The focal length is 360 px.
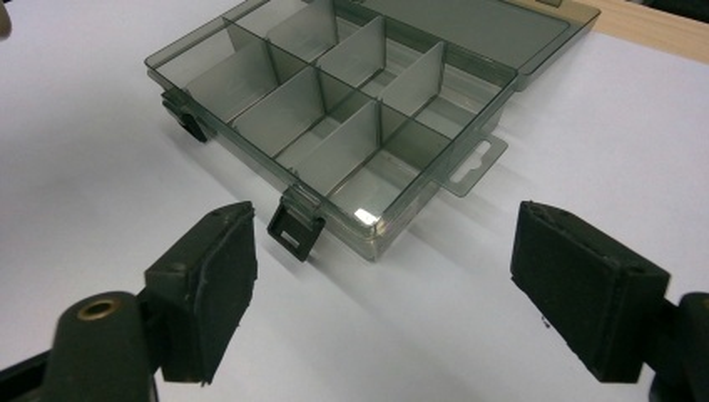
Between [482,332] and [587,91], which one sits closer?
[482,332]

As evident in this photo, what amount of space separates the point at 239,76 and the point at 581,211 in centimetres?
22.1

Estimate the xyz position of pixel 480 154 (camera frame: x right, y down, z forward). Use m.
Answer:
(0.063, -0.023, 0.181)

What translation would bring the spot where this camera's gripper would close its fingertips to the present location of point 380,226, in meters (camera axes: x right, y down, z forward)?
(0.003, 0.005, 0.046)

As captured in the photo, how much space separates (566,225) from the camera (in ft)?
0.25

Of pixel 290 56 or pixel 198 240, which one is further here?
pixel 290 56

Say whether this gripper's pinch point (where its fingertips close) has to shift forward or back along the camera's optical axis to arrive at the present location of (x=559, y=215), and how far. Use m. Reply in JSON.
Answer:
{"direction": "back", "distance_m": 0.030}

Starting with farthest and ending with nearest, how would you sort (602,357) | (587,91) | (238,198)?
1. (587,91)
2. (238,198)
3. (602,357)

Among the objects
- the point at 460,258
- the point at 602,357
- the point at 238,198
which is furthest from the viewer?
the point at 238,198

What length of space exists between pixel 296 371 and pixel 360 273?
5.4 cm

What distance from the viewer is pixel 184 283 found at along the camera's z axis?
0.201 ft

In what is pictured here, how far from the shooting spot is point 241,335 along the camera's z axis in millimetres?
175

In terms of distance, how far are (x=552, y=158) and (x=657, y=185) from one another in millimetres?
55

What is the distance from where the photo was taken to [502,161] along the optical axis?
8.57 inches

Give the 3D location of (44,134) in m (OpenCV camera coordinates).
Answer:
(-0.227, -0.048, 0.264)

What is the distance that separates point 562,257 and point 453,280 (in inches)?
4.30

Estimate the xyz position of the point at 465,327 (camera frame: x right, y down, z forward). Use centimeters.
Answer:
(5.2, 5.9, 16.8)

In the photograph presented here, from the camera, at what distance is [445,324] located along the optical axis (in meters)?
0.17

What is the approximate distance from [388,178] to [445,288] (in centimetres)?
7.2

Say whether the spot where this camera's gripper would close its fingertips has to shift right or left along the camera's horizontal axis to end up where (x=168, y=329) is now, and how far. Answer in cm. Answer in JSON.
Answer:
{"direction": "left", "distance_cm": 4.2}

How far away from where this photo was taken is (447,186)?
0.17m

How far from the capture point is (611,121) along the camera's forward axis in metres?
0.23

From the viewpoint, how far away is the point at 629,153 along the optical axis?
0.700ft

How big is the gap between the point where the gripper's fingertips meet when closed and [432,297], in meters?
0.08

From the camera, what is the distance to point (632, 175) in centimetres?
20.5

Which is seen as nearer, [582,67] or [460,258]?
[460,258]

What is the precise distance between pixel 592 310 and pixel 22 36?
1.584ft
